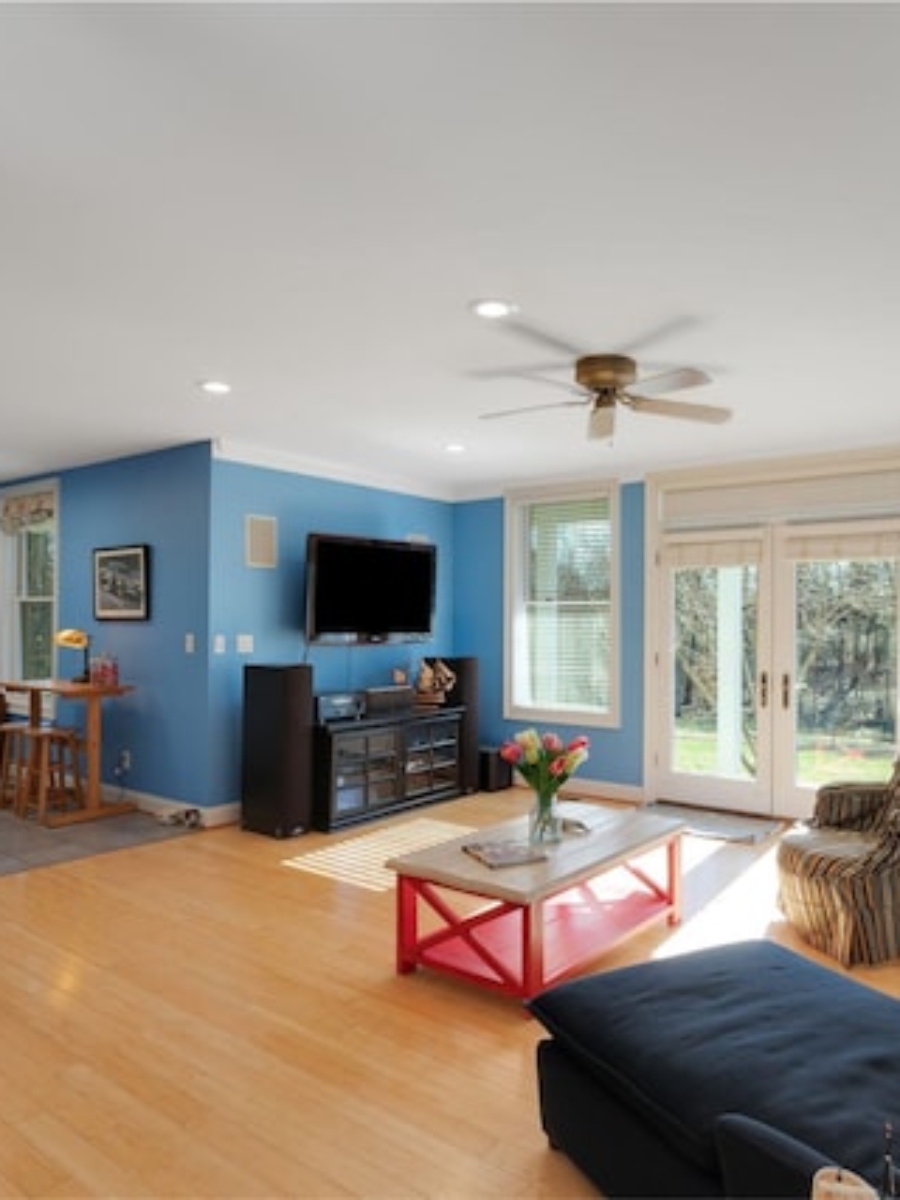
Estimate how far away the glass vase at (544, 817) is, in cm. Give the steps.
Edge pixels: (545, 789), (545, 845)
Physical span ≈ 23.5 cm
Span in the image = 845 - 789 = 56 px
Focal length ≈ 830 px
Distance from the camera = focal length × physical span / span in the image = 830 × 23.5 / 56 = 348.3 cm
